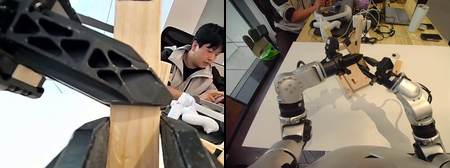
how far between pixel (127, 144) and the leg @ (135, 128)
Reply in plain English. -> About 10mm apart.
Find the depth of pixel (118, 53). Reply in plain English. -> About 86mm.
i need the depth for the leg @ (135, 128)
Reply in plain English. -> Its depth is about 90mm.
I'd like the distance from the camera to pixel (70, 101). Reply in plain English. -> Somewhere near 564mm.
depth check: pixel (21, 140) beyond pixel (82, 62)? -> Yep.
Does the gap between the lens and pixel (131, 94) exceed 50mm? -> Yep.
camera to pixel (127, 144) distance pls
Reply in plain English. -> I'd estimate 90mm.
